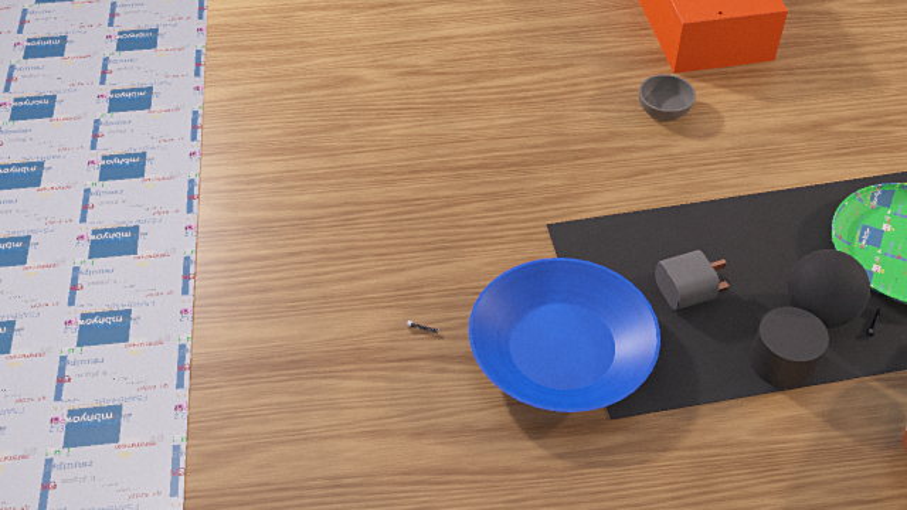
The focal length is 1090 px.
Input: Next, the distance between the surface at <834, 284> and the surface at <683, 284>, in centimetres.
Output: 12
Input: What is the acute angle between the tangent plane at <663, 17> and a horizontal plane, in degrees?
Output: 90
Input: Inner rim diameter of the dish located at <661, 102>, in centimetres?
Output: 5
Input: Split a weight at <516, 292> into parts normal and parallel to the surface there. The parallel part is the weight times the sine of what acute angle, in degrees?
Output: 36
